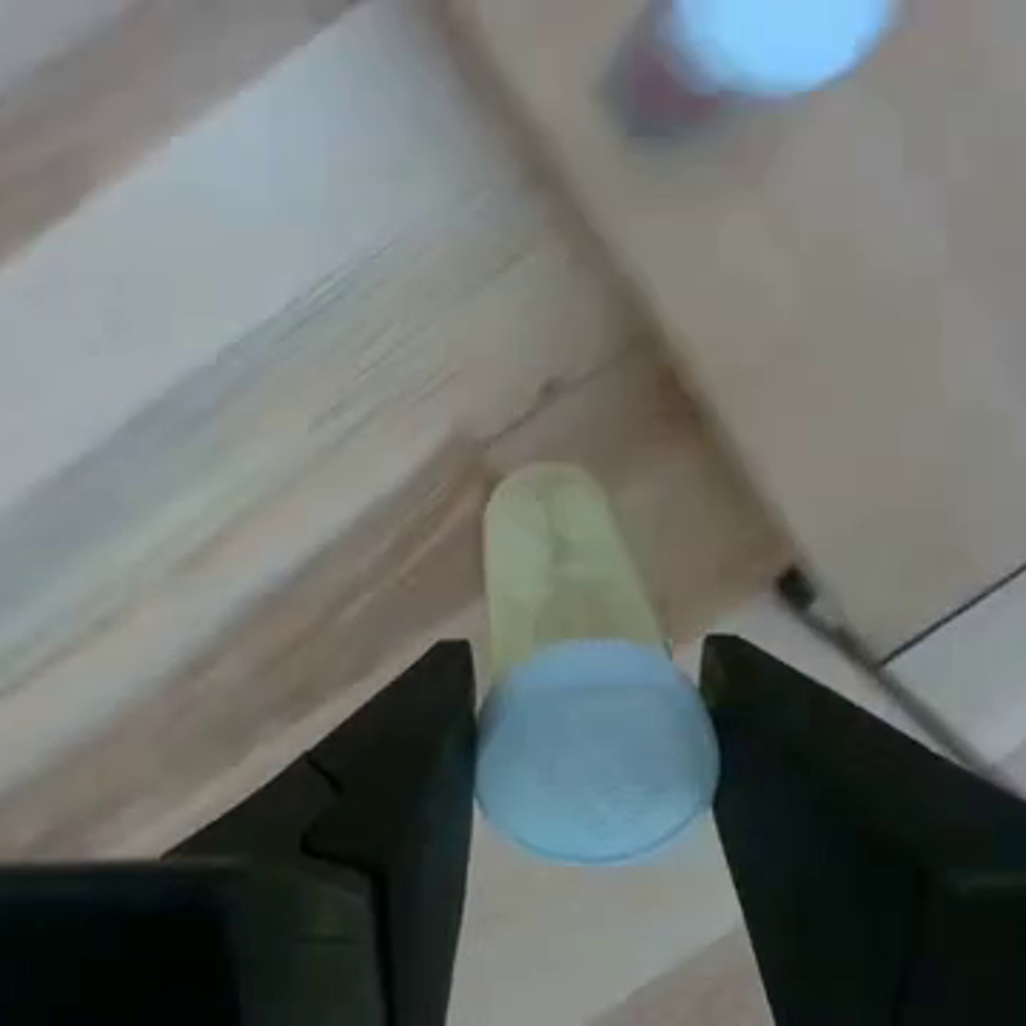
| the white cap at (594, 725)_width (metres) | 0.024 |
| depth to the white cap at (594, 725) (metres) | 0.092 |
